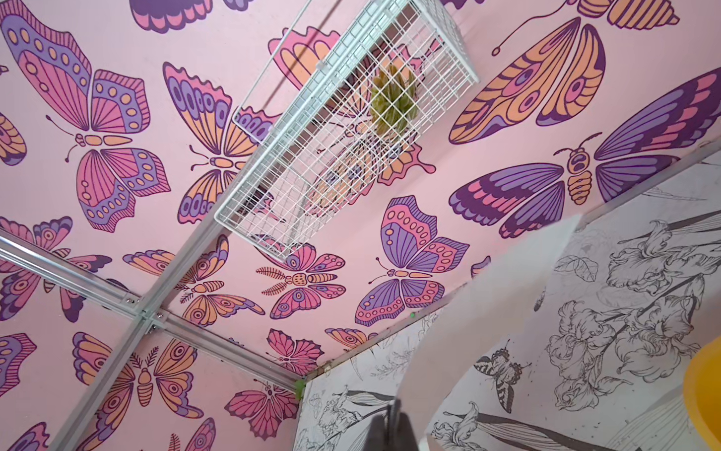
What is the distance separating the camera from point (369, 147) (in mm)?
491

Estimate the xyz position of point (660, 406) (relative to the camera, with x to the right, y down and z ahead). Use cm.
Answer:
(30.0, 16.8, 30.1)

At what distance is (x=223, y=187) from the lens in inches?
22.26

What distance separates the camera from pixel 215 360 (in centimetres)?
82.4

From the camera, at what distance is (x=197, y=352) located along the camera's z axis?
0.809 metres

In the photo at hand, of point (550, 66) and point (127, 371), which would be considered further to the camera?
point (127, 371)

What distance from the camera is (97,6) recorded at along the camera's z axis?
1.424 feet

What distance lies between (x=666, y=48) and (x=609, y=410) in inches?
15.33

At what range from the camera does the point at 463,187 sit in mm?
510

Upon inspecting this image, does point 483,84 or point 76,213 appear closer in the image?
point 483,84

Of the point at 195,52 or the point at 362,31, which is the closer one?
the point at 362,31

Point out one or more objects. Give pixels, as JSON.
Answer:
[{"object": "white menu", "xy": [477, 302]}]

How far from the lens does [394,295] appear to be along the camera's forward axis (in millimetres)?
675

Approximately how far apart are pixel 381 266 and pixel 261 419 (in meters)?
0.500

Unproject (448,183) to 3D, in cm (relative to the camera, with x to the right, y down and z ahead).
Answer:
(13.8, -6.0, 51.1)

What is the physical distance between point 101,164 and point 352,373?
572mm

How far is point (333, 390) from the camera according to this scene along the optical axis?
29.10 inches

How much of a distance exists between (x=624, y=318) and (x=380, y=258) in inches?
14.83
